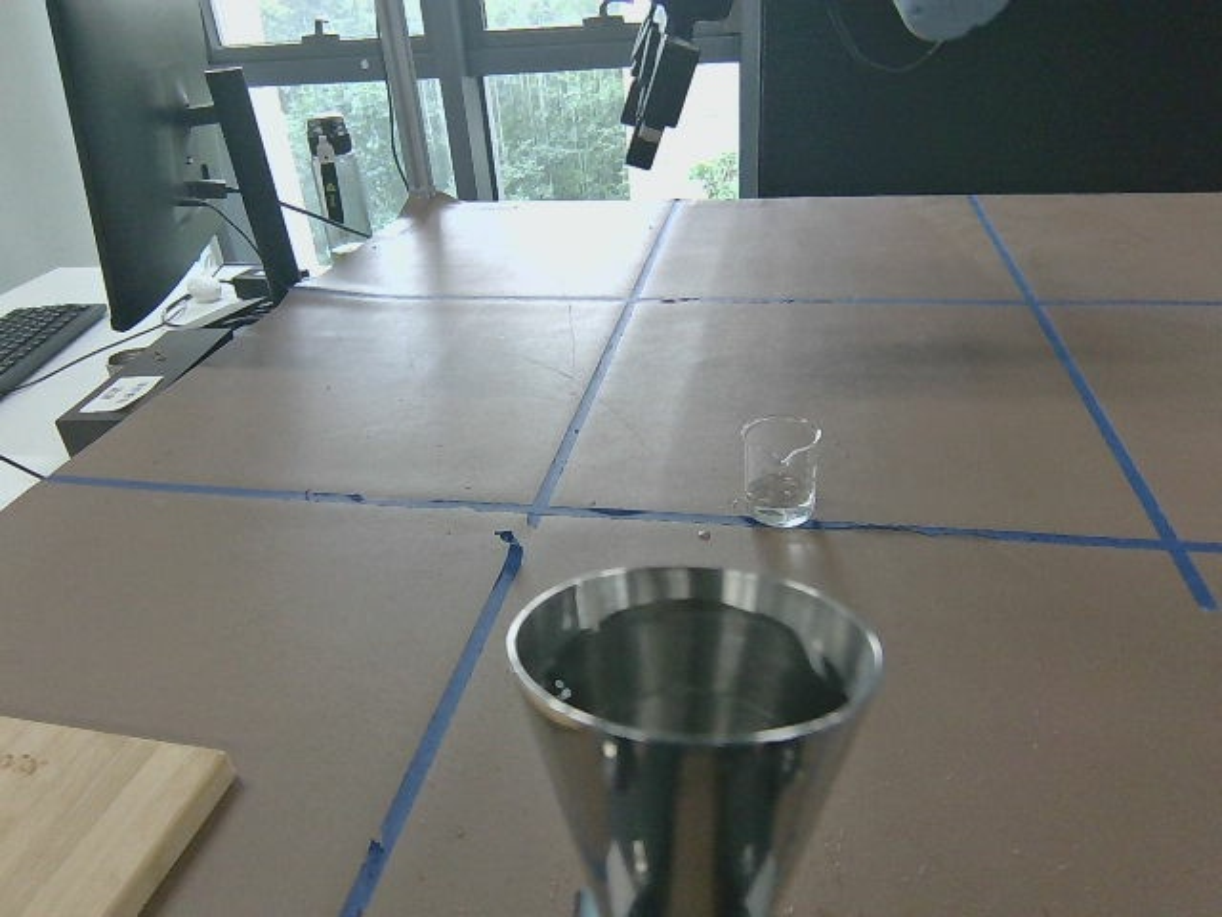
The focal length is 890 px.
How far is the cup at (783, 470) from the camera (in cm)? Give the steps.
Real size ≈ 4.4 cm
Opposite edges: (745, 470), (814, 470)
Apparent size = 814 - 745 = 69 px
Depth = focal length * real size / apparent size = 890 * 4.4 / 69 = 56.8 cm
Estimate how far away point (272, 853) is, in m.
0.392
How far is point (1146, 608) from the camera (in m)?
0.490
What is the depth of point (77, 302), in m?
1.352
